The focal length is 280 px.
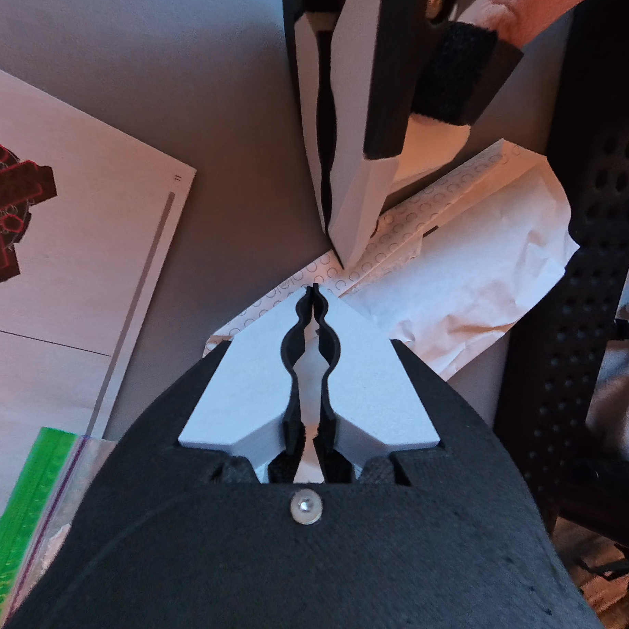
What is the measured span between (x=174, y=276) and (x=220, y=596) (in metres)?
0.124

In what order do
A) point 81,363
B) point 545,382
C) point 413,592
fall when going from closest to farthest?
point 413,592 → point 81,363 → point 545,382

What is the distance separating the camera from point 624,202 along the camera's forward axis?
0.199 m

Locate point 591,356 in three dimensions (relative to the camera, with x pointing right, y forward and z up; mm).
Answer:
(234, 232, -35)

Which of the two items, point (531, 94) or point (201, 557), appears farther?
point (531, 94)

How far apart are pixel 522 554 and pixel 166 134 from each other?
0.563 ft

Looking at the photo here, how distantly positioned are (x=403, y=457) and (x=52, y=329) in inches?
5.91

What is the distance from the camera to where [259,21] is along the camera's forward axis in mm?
121

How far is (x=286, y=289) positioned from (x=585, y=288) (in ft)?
0.747

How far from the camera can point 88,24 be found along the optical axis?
10.4 cm

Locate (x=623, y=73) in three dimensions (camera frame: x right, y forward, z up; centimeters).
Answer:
(19.3, 17.1, 15.0)

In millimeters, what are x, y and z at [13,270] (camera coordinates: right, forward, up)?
(-123, 113, 18)

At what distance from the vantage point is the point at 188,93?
119mm

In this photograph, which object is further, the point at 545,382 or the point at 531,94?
the point at 545,382

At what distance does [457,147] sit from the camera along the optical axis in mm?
117

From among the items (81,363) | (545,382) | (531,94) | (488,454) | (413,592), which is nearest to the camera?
(413,592)

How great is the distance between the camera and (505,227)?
0.157 metres

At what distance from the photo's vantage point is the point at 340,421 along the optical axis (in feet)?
0.228

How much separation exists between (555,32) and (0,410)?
366 mm

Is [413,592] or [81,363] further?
[81,363]

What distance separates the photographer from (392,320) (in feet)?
0.476

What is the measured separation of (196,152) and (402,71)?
9.3cm

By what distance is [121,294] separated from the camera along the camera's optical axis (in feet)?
0.419
